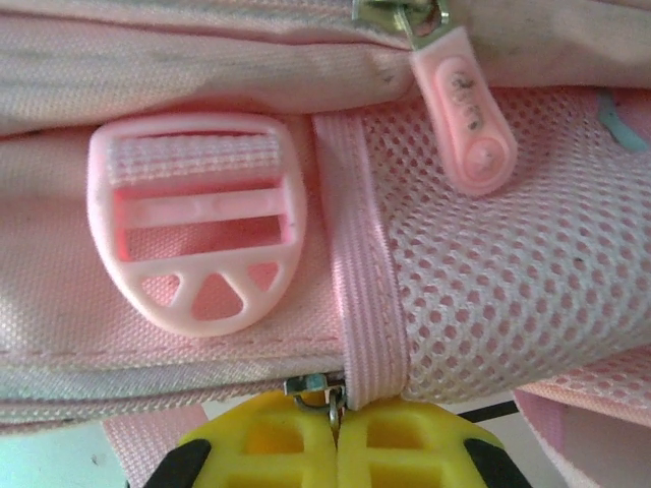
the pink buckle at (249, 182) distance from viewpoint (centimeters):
6.5
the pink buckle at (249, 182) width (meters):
0.032
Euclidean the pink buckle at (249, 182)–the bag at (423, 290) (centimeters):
3.5
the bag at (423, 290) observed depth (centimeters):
7.1
